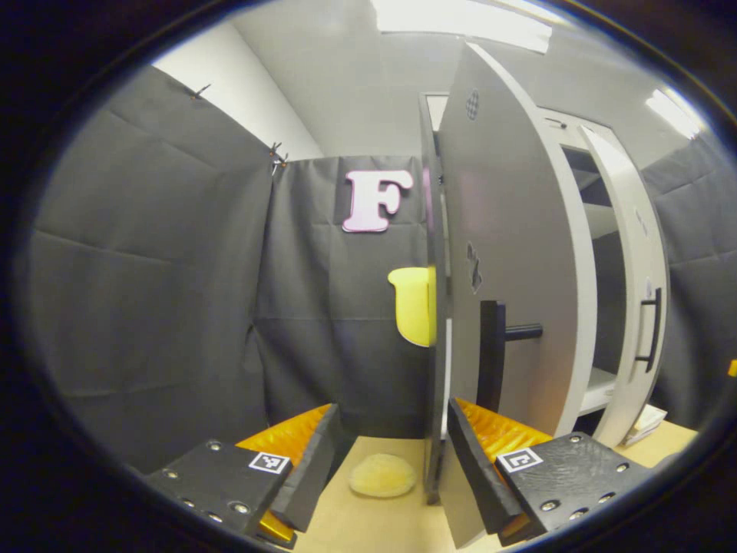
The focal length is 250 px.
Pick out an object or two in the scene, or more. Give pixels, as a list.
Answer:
- round pale coaster (382, 476)
- counter (376, 522)

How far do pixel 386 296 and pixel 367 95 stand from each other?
268.0 centimetres

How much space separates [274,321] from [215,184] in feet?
2.121

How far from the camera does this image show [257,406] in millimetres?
762

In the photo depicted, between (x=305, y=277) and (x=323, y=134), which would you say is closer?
(x=305, y=277)

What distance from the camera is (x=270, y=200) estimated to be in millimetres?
1070

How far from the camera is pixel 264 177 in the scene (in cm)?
103.7

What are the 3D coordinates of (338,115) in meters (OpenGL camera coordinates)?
(-0.425, 2.265, -2.430)

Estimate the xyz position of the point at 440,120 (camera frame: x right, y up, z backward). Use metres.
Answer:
(0.141, 0.376, -0.403)

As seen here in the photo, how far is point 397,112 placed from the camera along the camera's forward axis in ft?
7.456

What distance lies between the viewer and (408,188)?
1082mm

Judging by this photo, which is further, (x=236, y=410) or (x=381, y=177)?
(x=381, y=177)

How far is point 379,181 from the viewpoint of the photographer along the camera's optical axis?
1.096m

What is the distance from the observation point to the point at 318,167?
1.138 meters

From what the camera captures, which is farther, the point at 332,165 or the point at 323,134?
the point at 323,134

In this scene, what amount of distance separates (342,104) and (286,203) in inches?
88.81

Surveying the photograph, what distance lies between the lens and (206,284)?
2.274ft

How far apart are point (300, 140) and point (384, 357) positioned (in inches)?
113.56
